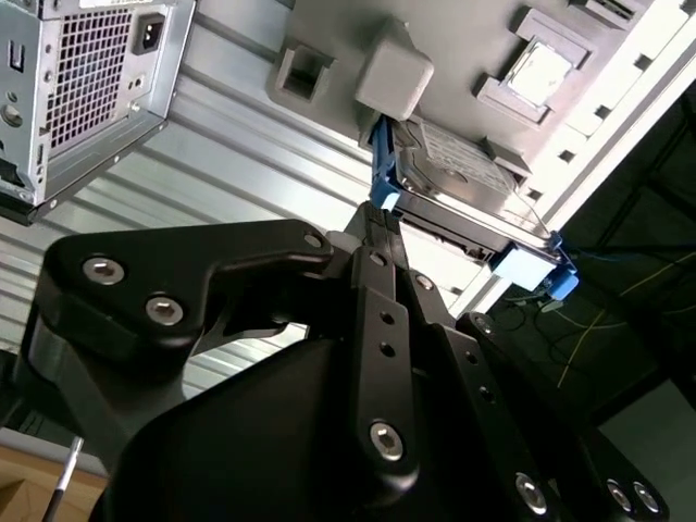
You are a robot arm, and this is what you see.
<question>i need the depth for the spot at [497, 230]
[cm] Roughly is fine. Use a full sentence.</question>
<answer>The range from the camera to the spot at [497, 230] is 22 centimetres.</answer>
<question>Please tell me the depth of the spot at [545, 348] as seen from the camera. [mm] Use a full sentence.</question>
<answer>The spot at [545, 348] sits 1552 millimetres from the camera.</answer>
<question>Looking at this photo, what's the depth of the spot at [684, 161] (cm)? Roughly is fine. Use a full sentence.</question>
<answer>Measured from the camera, the spot at [684, 161] is 116 centimetres away.</answer>
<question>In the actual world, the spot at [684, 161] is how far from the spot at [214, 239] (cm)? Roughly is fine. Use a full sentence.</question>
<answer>The spot at [214, 239] lies at a distance from the spot at [684, 161] of about 145 centimetres.</answer>
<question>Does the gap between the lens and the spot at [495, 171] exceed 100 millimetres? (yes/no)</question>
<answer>yes</answer>
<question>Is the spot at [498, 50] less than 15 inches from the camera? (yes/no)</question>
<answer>yes</answer>
